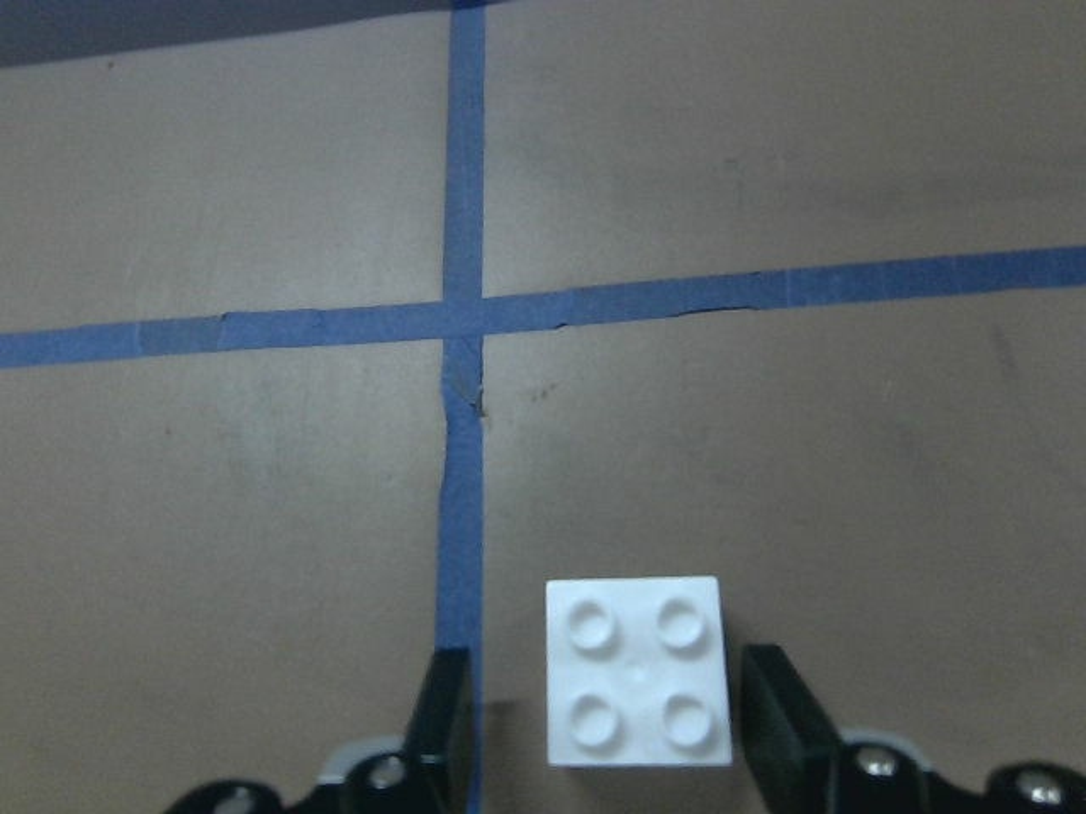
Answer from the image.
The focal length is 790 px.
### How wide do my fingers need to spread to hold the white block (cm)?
3.1 centimetres.

